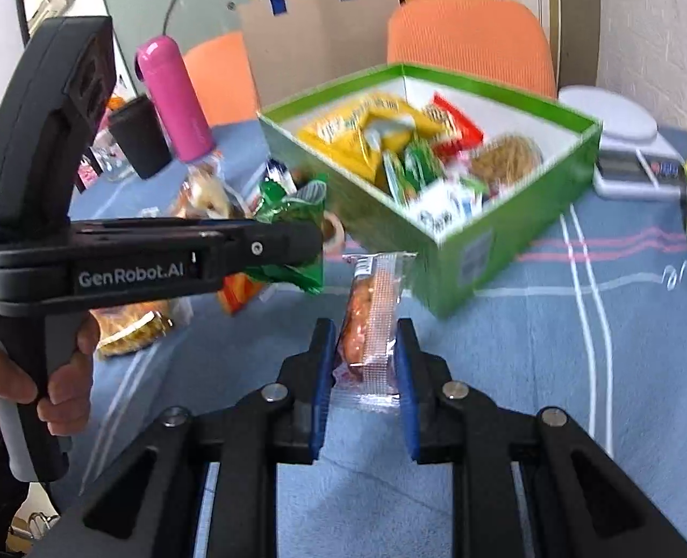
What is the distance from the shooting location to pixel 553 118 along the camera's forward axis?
0.756 ft

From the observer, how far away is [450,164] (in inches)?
11.57

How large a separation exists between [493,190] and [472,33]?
0.53m

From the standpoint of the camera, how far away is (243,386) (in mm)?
195

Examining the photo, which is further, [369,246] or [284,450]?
[369,246]

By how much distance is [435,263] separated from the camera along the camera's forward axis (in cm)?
16.1

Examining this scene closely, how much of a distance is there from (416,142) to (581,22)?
92.4 cm

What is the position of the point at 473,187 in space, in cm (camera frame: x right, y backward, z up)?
(9.5, -22.2, 6.5)

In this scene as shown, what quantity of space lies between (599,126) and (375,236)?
208 mm

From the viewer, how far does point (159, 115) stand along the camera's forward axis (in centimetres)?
39.1

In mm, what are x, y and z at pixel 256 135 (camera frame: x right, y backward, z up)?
(-133, -449, 210)

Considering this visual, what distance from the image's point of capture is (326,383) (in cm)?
9.4

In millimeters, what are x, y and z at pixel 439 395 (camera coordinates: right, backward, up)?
(24, -79, -31)

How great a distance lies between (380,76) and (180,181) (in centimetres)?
30.7

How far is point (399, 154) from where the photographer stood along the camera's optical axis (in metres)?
0.26

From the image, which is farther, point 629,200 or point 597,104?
point 597,104

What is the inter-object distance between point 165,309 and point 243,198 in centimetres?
15.7

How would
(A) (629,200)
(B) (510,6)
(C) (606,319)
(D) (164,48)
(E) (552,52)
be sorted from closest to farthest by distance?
(C) (606,319), (A) (629,200), (D) (164,48), (B) (510,6), (E) (552,52)

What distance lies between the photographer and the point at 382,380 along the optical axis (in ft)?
0.36

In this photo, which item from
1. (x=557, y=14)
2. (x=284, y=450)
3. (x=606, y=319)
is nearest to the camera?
(x=284, y=450)

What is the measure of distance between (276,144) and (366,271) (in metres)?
0.24

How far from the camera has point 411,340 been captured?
0.345ft

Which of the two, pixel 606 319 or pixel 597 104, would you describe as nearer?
pixel 606 319
